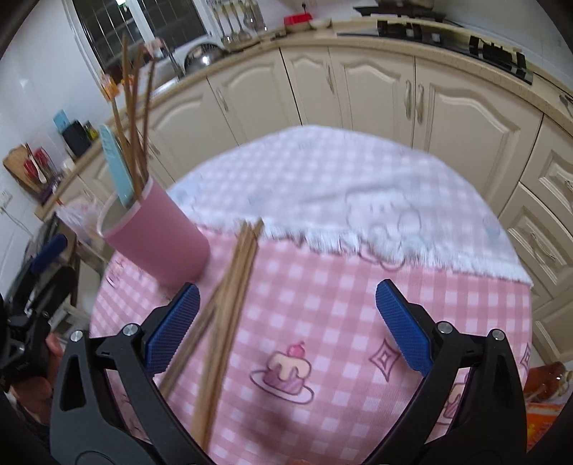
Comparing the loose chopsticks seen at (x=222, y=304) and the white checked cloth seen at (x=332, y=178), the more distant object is the white checked cloth.
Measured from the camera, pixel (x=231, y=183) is 310 mm away.
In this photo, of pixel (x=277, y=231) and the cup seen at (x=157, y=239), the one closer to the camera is the cup seen at (x=157, y=239).
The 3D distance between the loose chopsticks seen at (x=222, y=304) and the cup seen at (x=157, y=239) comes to 86 mm.
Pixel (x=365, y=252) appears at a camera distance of 194 mm.
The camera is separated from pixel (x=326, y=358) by 148 mm.
